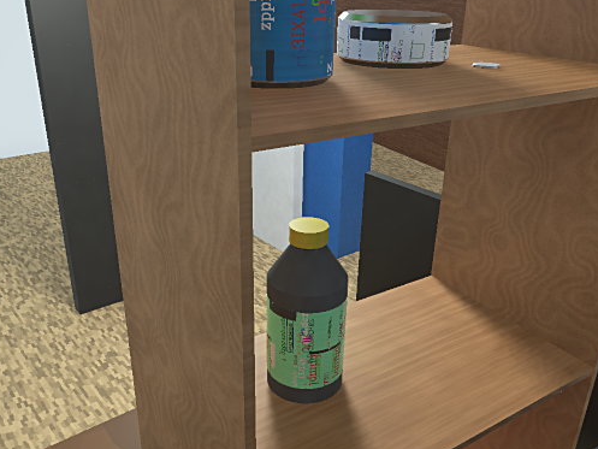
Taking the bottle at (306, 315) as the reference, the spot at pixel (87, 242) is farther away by seventy-seven inches.
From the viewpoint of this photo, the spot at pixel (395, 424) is eighteen inches away.
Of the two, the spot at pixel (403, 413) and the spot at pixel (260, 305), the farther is the spot at pixel (260, 305).
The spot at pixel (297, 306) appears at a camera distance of seventeen inches.
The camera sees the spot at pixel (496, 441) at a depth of twenty-five inches.
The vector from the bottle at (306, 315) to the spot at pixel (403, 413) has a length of five inches.
